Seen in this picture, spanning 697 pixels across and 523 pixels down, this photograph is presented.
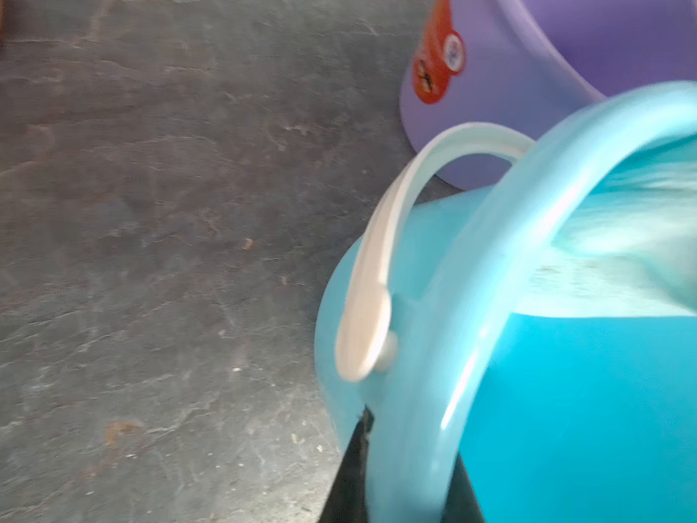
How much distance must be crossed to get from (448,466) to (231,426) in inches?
9.17

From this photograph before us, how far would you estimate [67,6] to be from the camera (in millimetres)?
286

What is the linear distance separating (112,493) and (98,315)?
4.18 inches

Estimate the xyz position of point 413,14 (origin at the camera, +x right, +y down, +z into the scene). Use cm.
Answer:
(7.6, -26.3, 36.9)

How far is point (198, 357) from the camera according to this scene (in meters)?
0.262

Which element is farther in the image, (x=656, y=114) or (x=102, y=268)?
(x=102, y=268)

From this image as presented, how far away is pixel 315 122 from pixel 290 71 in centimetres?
4.9

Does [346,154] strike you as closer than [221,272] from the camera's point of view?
No

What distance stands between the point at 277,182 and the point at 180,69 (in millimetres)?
113

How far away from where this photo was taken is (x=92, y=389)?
0.809 feet

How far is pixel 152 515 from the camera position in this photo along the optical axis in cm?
24.1

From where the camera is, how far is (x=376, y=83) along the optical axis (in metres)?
0.340

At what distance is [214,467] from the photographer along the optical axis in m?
0.252

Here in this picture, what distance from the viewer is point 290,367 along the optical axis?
274mm

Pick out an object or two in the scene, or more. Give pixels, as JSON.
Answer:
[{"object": "bright blue plastic bucket", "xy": [617, 433]}]

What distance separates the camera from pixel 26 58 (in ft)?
0.895

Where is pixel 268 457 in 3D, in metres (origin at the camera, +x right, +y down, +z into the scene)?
(-0.056, 0.135, 0.260)

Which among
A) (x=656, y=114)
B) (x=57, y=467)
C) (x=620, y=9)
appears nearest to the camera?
(x=656, y=114)
